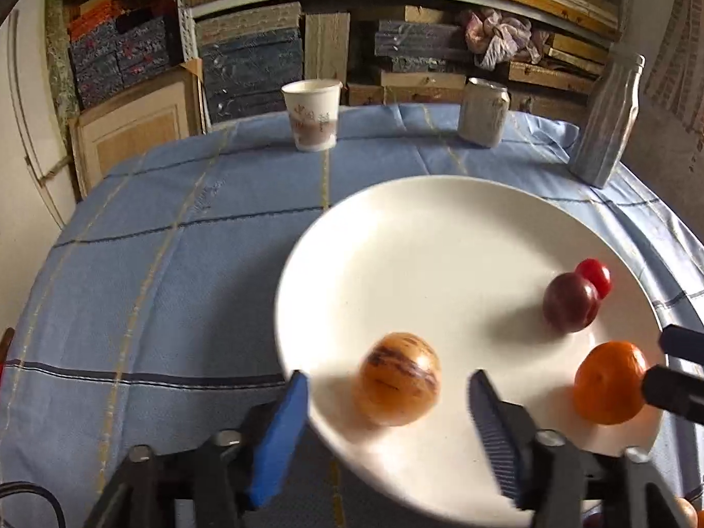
(1) In the camera's view, should the gripper head left or right to get from the tan round fruit located at x=396, y=386 to the dark brown fruit located at x=571, y=298? Return JSON.
Solution: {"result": "right"}
(2) To increase the gap between the dark brown fruit located at x=571, y=298 and the tan round fruit located at x=396, y=386 by moving only the dark brown fruit located at x=571, y=298, do I sweep it left or right in the image? Return JSON.
Solution: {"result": "right"}
